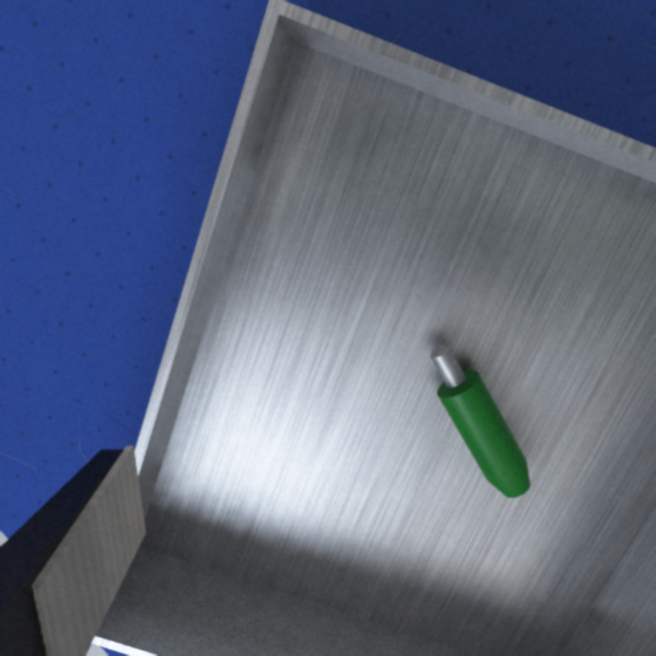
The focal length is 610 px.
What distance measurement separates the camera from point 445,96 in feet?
0.448

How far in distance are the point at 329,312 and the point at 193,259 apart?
0.158 ft

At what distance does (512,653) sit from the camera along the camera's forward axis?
0.193 meters

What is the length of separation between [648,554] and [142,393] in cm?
14.9

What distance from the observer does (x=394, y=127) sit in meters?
0.147

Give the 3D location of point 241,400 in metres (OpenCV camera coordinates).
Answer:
(-0.024, 0.020, 0.170)

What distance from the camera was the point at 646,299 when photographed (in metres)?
0.157

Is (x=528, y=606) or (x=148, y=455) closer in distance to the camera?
(x=148, y=455)

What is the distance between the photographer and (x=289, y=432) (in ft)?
0.566

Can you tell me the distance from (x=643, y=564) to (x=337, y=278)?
0.118 metres

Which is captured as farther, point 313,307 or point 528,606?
point 528,606

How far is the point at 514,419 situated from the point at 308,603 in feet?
0.280

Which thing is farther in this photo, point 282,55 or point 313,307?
point 313,307

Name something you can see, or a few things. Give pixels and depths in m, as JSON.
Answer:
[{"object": "tray", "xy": [339, 380], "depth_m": 0.167}, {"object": "plug", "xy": [482, 425], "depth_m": 0.157}]

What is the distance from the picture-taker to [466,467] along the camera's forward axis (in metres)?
0.174

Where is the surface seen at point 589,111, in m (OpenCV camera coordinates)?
(0.063, -0.052, 0.147)

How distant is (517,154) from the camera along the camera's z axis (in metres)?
0.148

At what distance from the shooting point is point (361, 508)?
0.588 feet
